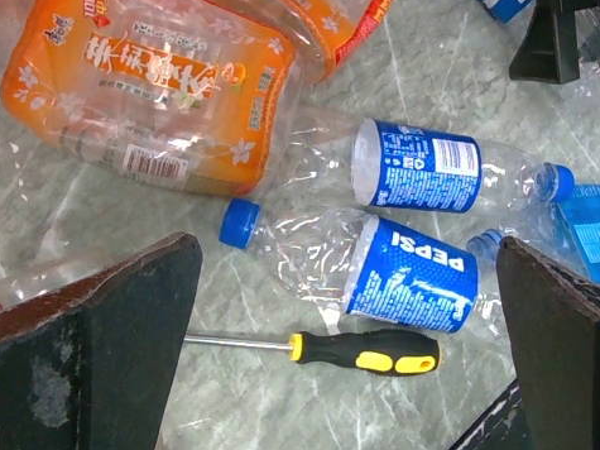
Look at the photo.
Swinging the camera right or left: which one points it more at the bottle at (152, 82)?
Left
Were the bottle at (152, 82) dragged directly toward the gripper, would it drift left or right in this view?
Right
